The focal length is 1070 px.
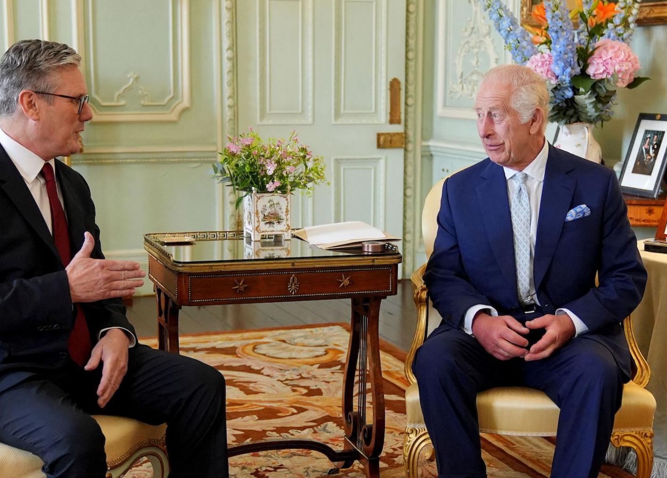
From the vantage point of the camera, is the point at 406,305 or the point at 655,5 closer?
the point at 655,5

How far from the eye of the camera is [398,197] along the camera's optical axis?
677 centimetres

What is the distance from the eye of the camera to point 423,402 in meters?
2.78

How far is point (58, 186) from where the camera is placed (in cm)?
265

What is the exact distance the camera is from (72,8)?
19.6 ft

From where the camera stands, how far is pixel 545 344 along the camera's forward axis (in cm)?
276

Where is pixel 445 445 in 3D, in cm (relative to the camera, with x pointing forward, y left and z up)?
(272, -28, -53)

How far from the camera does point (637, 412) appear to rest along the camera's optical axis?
9.38 feet

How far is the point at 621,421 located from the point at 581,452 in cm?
28

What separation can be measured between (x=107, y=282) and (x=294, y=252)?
0.68m

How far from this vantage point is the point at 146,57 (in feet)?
20.2

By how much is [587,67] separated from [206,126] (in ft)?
8.97

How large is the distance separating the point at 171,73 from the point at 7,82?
3.75m

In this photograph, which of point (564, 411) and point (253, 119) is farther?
point (253, 119)

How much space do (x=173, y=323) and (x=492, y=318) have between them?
0.88 metres

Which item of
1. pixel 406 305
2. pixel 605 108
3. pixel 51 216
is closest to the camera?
pixel 51 216

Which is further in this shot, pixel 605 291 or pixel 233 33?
pixel 233 33

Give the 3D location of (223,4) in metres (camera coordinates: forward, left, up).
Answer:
(6.25, 0.63, 1.35)

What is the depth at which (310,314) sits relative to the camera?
577 centimetres

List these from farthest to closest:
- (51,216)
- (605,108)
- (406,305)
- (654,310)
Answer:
(406,305) → (605,108) → (654,310) → (51,216)

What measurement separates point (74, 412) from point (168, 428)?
0.29m

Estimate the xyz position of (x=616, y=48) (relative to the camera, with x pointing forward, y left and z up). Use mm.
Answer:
(4153, -1072, 721)

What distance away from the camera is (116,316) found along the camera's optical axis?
266cm
